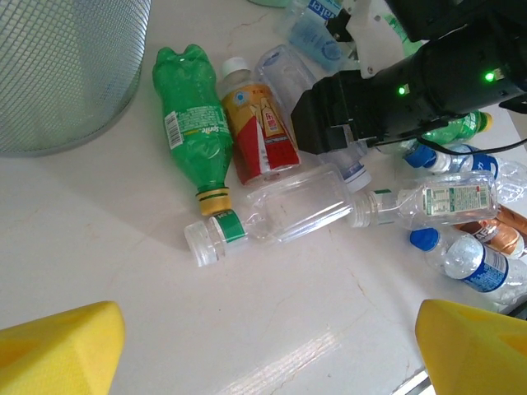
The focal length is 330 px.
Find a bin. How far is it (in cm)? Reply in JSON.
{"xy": [66, 66], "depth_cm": 19.2}
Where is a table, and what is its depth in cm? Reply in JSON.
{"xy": [99, 247], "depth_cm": 28.7}
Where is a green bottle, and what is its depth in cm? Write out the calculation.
Pixel: (193, 123)
Edge pixels: (178, 53), (217, 212)
Apparent span = √((217 - 178)² + (212 - 53)²) = 164 px
Physical span ≈ 15.4 cm
Distance from the camera = focal length · physical span / apparent span = 330 · 15.4 / 164 = 31.0 cm
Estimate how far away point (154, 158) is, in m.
0.323
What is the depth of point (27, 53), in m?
0.165
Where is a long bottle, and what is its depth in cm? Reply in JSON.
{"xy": [288, 210], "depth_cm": 31.0}
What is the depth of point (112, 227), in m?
0.294
